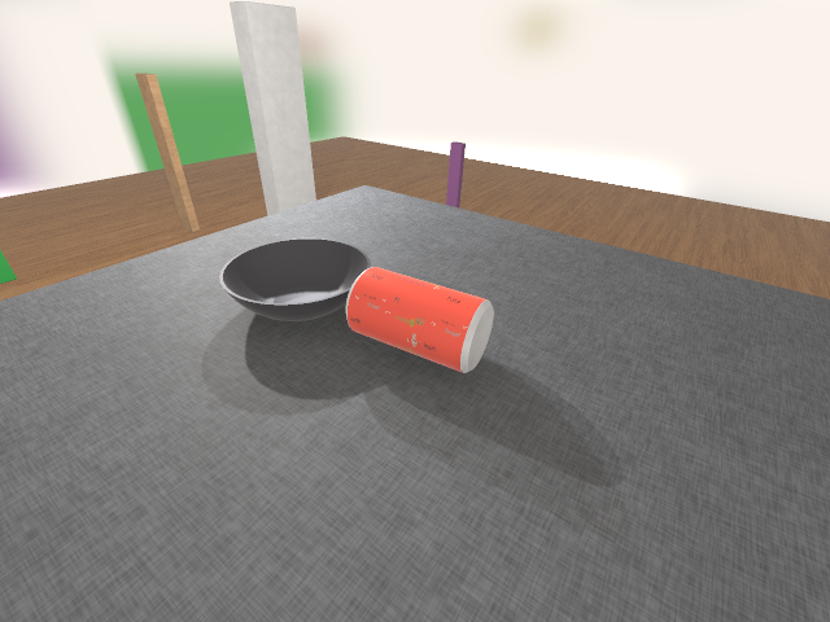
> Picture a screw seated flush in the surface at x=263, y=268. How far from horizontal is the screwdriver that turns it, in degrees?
Approximately 38°.
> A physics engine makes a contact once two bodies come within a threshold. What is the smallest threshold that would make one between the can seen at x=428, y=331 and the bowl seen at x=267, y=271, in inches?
Approximately 0.3 inches.
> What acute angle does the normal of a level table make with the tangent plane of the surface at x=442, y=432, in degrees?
Approximately 90°.
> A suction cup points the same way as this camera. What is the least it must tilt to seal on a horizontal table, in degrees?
Approximately 57°.
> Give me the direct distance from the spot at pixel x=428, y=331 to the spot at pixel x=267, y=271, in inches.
Approximately 9.2 inches.
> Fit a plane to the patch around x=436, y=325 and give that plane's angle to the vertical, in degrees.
Approximately 34°.
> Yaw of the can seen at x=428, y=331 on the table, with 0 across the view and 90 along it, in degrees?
Approximately 29°.
